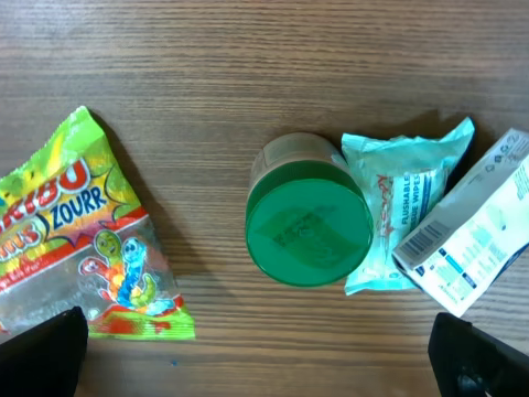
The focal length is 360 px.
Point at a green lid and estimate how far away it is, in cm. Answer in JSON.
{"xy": [309, 215], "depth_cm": 18.1}
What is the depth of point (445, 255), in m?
0.217
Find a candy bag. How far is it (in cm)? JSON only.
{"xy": [58, 248], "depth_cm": 23.2}
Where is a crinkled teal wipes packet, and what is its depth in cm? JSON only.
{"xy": [401, 167], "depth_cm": 22.0}
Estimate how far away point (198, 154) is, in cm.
25.7
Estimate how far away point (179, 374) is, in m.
0.357
